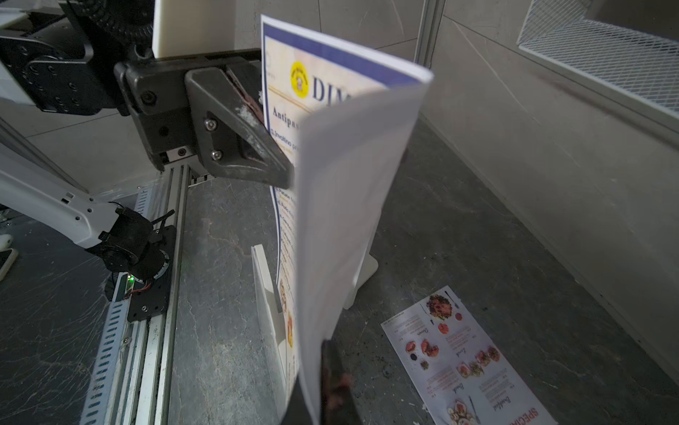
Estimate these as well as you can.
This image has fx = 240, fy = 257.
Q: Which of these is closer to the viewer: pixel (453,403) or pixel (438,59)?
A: pixel (453,403)
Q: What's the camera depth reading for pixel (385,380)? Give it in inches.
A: 14.5
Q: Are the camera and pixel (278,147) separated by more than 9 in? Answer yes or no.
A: no
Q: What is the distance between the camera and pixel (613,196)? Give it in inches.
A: 15.5
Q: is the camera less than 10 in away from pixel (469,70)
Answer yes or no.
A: no
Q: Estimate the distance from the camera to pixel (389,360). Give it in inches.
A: 15.2
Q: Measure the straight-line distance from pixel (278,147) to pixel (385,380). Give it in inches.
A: 14.6
